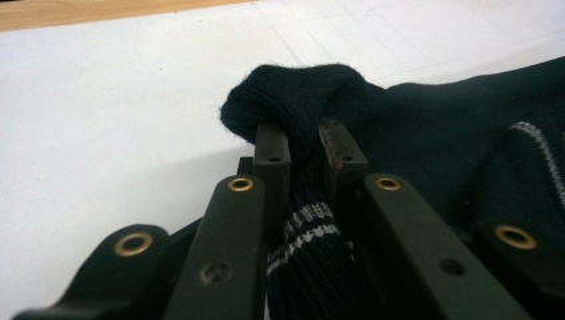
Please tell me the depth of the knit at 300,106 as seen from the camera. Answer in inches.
4.7in
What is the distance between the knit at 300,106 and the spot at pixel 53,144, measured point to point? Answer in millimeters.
160mm
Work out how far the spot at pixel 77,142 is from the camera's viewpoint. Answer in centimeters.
18.0cm
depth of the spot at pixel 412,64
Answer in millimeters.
262mm
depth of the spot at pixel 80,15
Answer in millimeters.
294mm
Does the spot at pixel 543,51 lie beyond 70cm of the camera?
No
